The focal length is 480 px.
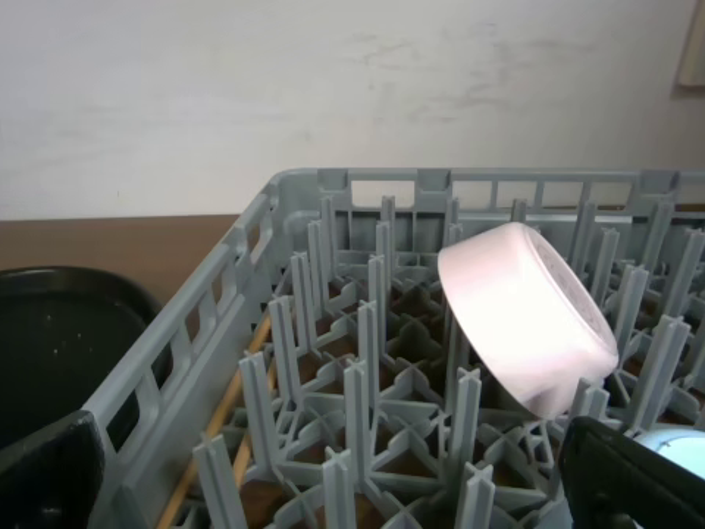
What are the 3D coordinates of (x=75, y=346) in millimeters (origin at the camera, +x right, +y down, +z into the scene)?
(-237, 70, 394)

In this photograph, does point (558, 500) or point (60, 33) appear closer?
point (558, 500)

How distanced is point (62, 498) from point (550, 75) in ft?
2.011

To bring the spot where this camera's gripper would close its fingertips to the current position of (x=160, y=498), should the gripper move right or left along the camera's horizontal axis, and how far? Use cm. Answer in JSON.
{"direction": "left", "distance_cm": 9.2}

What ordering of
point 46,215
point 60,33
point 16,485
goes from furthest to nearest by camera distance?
point 46,215
point 60,33
point 16,485

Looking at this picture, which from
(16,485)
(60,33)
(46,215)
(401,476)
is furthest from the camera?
(46,215)

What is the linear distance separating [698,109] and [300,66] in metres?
0.471

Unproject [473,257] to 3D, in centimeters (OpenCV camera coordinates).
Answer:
(6.9, -0.4, 27.8)

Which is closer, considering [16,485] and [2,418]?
[16,485]

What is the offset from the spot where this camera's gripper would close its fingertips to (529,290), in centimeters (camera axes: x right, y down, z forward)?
(9.7, -2.1, 15.8)

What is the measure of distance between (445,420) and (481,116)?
406 millimetres

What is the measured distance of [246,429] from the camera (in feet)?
0.963

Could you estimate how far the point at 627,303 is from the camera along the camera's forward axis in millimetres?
333

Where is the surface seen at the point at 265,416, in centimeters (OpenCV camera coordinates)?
(-4.7, 8.2, 25.6)

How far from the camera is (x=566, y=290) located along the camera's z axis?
0.865 feet

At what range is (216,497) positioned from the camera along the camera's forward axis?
0.206 meters

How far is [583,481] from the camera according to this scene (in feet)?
0.290

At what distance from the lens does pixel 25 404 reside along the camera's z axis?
0.336 meters

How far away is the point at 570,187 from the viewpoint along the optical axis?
18.68 inches

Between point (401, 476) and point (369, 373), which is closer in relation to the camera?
point (401, 476)

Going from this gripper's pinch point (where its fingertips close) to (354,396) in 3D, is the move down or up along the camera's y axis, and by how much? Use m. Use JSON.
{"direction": "down", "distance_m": 0.031}

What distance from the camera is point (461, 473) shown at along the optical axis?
0.256 meters

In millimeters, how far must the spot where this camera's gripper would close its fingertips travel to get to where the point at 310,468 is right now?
192

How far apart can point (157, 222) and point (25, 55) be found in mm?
252

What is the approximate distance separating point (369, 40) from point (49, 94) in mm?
404

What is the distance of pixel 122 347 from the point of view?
0.391 meters

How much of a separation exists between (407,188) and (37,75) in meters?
0.478
